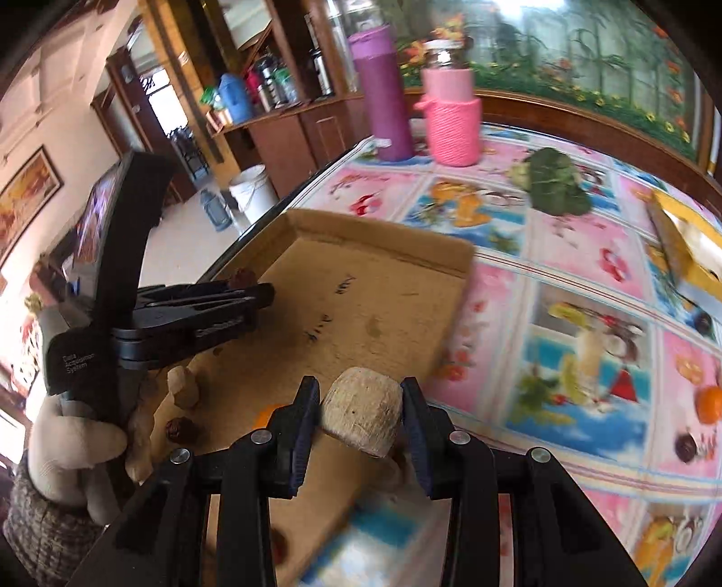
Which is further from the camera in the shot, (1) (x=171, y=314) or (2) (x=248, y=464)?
(1) (x=171, y=314)

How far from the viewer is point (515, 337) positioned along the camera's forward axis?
0.176 metres

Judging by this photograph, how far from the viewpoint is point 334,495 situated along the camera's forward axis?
5.48 inches

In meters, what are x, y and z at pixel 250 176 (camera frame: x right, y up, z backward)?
(-0.749, 0.952, -1.685)

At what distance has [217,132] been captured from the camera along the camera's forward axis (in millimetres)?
1416

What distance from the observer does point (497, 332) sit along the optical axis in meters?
0.182

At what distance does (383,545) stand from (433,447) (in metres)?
0.102

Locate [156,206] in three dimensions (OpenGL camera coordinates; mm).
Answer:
(-92, 48, -96)

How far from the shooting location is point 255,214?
1.762 meters

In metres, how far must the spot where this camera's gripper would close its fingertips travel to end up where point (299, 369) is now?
0.080

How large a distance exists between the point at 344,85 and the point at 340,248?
1.310 meters

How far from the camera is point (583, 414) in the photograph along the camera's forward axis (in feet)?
0.421

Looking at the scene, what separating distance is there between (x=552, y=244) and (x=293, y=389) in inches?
10.52

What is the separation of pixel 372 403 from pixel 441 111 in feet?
1.158

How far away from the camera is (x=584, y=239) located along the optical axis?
210 mm

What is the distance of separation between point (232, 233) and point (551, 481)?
219.5 cm

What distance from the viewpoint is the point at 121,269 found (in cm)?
8.7

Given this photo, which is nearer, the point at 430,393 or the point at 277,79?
the point at 430,393

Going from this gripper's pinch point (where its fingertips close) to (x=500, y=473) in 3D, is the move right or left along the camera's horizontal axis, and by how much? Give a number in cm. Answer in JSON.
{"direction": "right", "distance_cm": 4.1}

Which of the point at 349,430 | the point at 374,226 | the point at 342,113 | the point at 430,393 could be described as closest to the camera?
the point at 349,430

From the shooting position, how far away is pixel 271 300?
0.736 feet

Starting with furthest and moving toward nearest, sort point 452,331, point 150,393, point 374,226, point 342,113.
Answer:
1. point 342,113
2. point 374,226
3. point 452,331
4. point 150,393

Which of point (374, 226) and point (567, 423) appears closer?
point (567, 423)

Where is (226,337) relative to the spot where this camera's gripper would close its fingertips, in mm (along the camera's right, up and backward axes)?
(-68, 23, -1)

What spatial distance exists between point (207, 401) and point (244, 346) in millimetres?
58

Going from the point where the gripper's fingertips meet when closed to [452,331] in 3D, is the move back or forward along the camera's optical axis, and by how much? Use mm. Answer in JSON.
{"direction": "forward", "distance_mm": 63}

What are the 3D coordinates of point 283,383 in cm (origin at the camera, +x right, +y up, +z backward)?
(-5.3, -5.2, -19.3)
